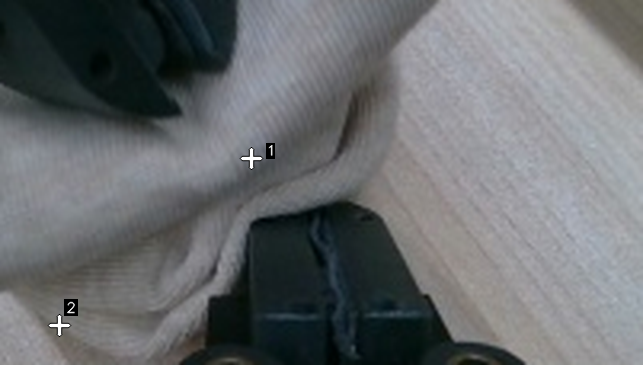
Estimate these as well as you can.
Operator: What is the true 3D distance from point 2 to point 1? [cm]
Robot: 4.9 centimeters
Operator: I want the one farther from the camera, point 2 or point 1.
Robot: point 2
